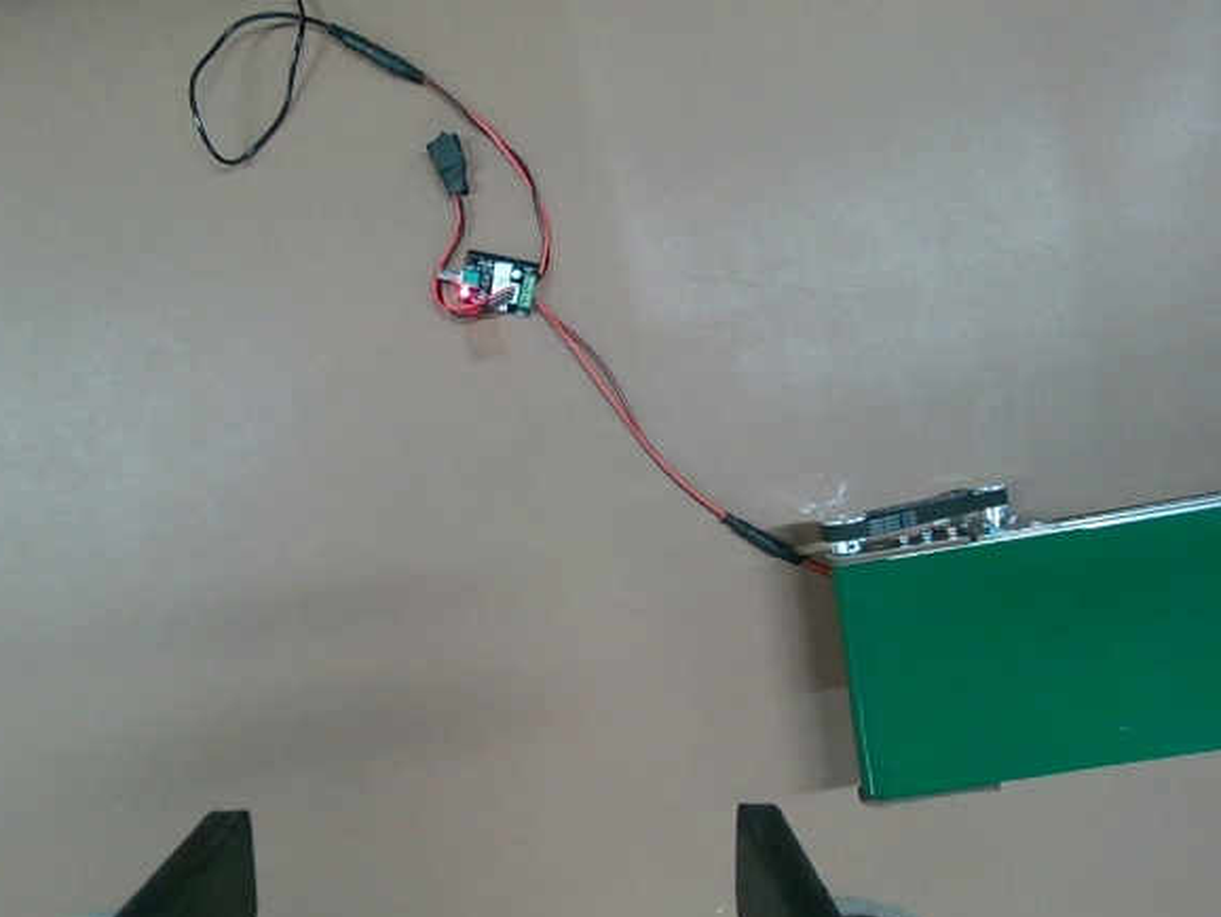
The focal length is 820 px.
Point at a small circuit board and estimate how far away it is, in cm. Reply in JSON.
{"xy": [499, 279], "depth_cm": 53.0}
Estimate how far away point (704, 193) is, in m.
0.528
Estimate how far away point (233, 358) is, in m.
0.556
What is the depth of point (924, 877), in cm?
57.5
